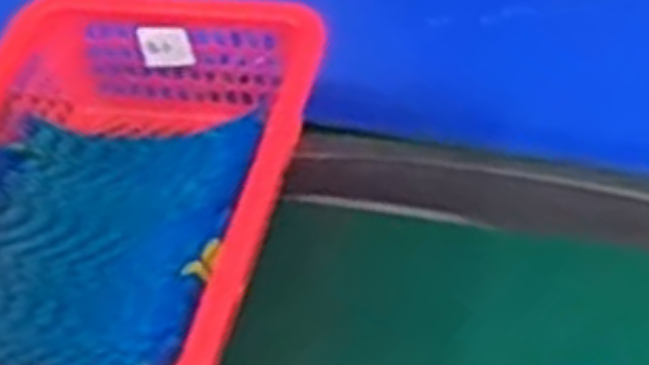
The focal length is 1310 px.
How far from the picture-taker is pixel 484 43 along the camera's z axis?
25.98 inches

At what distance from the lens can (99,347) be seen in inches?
19.89

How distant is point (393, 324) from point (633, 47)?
0.684 ft

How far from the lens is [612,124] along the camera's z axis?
624 millimetres

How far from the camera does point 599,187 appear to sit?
59.4cm

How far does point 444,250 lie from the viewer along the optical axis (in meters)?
0.579

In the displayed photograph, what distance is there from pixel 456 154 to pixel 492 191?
26mm

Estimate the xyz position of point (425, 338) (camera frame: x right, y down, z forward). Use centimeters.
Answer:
(4.2, 6.6, 55.1)

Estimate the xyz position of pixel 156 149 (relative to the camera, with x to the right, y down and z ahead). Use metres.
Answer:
(-0.072, -0.014, 0.578)

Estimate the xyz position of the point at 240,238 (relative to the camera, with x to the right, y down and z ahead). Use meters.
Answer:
(-0.033, 0.022, 0.527)

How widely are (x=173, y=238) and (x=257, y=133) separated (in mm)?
59

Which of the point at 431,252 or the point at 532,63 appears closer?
the point at 431,252

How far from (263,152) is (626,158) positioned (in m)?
0.175

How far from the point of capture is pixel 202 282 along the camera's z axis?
0.515 meters

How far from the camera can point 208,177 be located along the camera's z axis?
1.818 feet

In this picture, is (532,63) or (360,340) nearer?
(360,340)

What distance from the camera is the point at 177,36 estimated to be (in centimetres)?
63.0

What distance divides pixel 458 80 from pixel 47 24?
19.5 centimetres

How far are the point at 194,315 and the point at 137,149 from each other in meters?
0.104

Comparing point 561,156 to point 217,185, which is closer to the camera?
point 217,185

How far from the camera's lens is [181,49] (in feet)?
2.085
